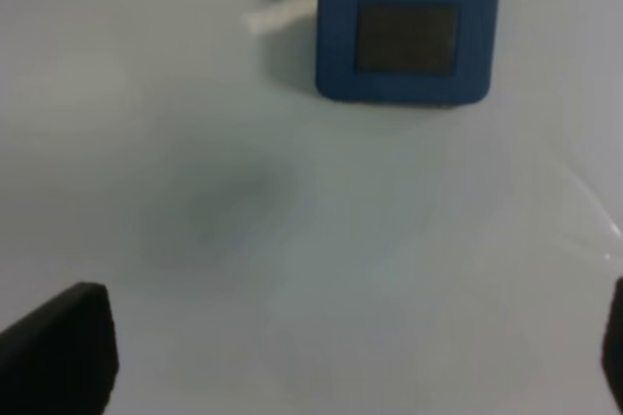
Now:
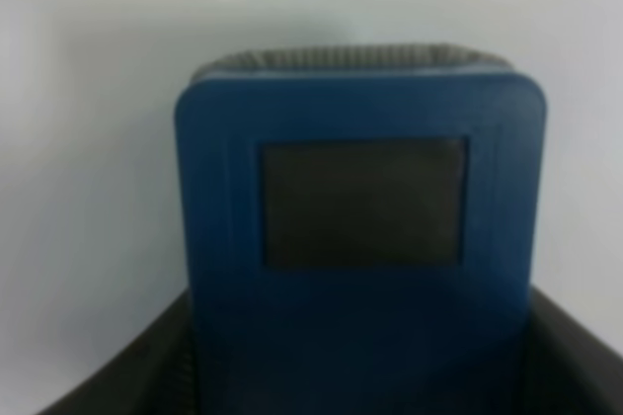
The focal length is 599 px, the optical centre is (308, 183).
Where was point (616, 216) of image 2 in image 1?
out of view
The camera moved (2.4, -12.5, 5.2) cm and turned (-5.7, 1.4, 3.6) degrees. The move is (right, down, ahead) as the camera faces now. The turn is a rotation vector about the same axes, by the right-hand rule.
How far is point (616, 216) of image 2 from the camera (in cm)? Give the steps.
Match in image 1: out of view, so can't triangulate
Depth by eye ≈ 13.0 cm
